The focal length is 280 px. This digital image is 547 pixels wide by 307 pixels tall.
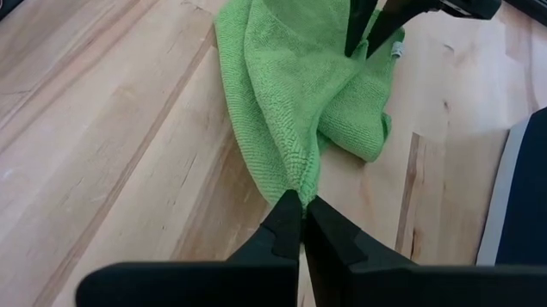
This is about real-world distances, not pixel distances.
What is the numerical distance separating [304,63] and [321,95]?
1.52 inches

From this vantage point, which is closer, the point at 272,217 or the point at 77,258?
the point at 272,217

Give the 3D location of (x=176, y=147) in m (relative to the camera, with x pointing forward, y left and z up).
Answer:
(0.217, 0.076, 0.005)

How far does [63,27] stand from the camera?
0.729ft

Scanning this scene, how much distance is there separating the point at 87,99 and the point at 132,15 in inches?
3.52

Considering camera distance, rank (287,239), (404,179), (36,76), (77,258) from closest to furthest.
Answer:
(287,239) → (77,258) → (36,76) → (404,179)

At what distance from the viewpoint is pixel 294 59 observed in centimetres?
24.1

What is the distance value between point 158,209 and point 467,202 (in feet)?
0.963

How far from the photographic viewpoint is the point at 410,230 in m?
0.254

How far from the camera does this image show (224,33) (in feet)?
0.818

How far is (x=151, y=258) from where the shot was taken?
0.187m

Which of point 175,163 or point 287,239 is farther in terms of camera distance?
point 175,163

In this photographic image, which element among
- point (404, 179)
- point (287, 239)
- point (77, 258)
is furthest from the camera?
point (404, 179)

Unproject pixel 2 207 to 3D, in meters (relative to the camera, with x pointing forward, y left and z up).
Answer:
(0.173, 0.169, -0.034)

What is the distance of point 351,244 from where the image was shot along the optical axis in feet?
0.214

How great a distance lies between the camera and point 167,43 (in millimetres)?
245

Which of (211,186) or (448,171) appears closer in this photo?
(211,186)

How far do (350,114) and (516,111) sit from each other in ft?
0.892

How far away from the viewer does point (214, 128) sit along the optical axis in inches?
9.10

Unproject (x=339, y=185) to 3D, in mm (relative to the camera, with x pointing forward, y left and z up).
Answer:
(248, -59, -28)

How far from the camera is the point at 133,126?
0.213 meters

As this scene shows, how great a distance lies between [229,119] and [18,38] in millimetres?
167
